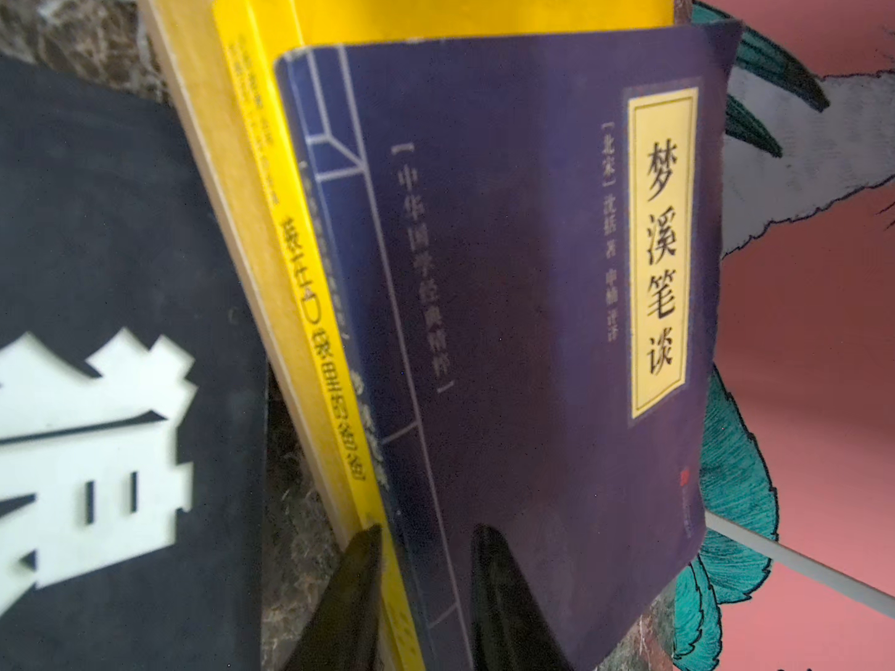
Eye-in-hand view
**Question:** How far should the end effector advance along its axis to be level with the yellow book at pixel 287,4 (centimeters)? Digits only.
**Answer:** 2.4

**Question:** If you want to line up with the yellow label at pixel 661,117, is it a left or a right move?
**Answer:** right

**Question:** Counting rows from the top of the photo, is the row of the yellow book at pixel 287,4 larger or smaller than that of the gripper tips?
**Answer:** smaller

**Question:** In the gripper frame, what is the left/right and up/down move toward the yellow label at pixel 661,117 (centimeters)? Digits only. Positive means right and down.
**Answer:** (6.9, -8.1)

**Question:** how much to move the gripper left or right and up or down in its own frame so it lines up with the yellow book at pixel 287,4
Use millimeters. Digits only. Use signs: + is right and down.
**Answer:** (-22, -100)

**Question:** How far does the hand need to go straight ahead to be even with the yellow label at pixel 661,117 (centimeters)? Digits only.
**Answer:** 6.6

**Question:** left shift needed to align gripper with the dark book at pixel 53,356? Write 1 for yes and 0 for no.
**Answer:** 1

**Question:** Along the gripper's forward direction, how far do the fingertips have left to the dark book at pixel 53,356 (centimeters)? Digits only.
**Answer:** 0.8

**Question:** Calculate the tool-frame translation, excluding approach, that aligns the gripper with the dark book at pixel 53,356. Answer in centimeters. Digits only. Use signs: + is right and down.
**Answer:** (-7.2, -4.4)

